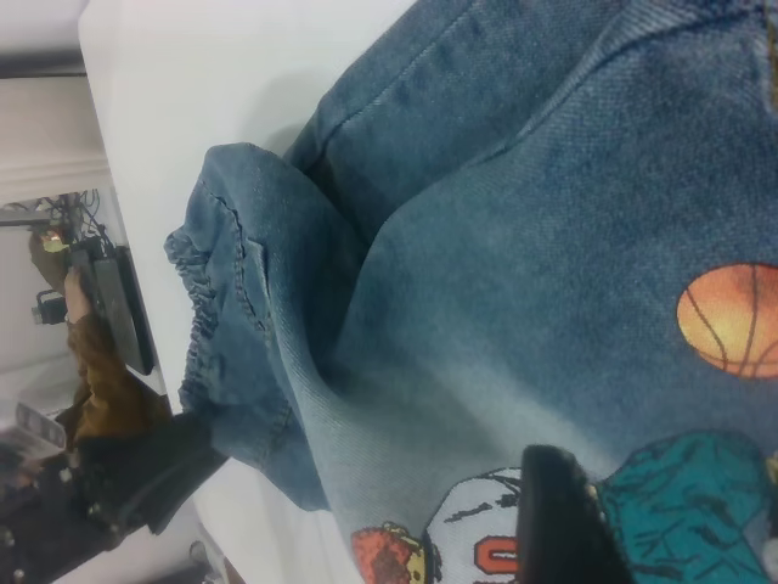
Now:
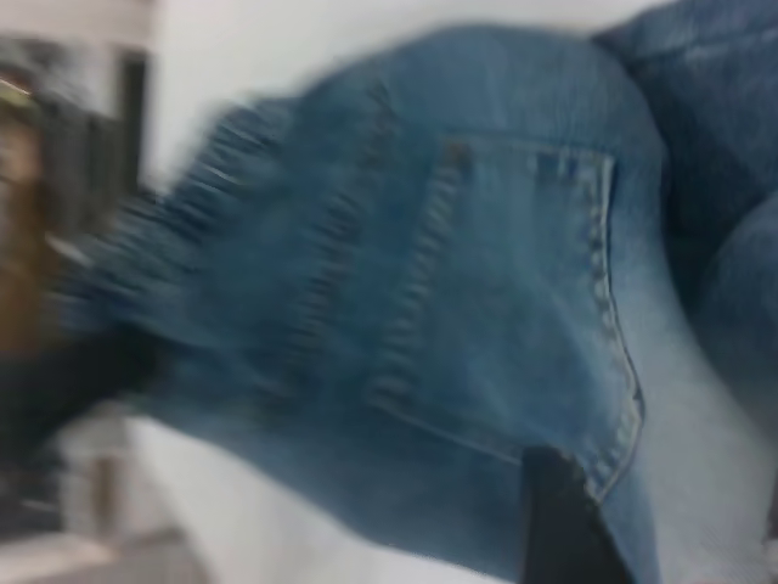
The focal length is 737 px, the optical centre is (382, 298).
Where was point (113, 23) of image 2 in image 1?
[73, 175]
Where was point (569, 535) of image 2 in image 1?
on the gripper
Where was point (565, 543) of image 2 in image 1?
on the gripper
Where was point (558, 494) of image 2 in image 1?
on the gripper
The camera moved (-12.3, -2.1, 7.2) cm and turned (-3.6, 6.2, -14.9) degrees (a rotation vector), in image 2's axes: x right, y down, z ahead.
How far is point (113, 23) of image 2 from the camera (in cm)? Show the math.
In image 1: (73, 175)
Lens distortion: small
With the camera's turn undone = (73, 175) rotated by (3.6, -6.2, 14.9) degrees = (21, 28)
Disparity in x = 21 - 113 = -92 px
Pixels from centre = 21 - 382 = -361 px
Depth = (focal length * move right - pixels from centre * move ahead) / disparity = (737 * (-12.3) - (-361) * 7.2) / (-92) = (-9065.1 - (-2599.2)) / (-92) = -6465.9 / (-92) = 70.3 cm
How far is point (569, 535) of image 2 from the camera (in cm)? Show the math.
In image 1: it moves with the camera, so can't triangulate
Depth by eye ≈ 9.4 cm
